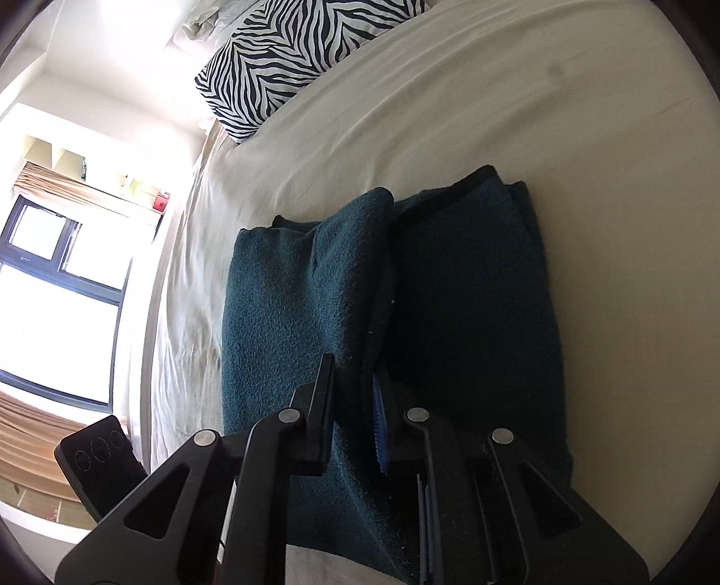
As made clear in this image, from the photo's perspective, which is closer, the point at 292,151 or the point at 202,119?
the point at 292,151

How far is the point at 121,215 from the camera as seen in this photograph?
5.929ft

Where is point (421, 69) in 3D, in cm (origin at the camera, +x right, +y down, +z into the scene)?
(8.0, -25.4, 24.0)

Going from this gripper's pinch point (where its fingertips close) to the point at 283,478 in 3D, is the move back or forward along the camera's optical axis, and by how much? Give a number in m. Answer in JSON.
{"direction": "back", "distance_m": 0.075}

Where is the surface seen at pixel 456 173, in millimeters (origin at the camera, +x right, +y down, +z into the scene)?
(78, -86, 186)

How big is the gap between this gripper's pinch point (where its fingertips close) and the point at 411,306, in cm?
4.7

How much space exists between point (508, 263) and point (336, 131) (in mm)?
283

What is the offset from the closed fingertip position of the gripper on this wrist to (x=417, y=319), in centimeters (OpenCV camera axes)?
(3.4, -2.0, 1.8)

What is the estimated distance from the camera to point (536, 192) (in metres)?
0.141

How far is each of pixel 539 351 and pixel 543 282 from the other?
0.120ft

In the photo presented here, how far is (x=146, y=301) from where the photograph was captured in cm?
139.1

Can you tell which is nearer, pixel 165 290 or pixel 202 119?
pixel 165 290

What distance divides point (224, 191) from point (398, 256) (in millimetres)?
537

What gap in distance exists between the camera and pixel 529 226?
0.136 m

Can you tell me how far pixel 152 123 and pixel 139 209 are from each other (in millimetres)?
824

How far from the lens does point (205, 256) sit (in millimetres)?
508

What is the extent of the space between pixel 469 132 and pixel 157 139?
2.299 metres

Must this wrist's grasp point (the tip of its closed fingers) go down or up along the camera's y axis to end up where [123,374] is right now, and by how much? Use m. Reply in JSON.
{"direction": "down", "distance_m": 0.653}

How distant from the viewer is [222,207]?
20.45 inches

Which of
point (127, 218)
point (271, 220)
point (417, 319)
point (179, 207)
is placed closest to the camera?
point (417, 319)

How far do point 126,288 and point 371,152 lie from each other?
260.3 cm

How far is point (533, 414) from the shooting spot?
0.105m

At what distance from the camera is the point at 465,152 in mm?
184

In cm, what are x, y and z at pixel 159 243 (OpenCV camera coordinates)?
(-137.0, -32.6, 161.6)

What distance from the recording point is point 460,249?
0.476ft

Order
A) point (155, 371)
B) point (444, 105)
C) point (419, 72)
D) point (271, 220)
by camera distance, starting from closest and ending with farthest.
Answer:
point (444, 105) < point (419, 72) < point (271, 220) < point (155, 371)

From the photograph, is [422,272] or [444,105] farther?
[444,105]
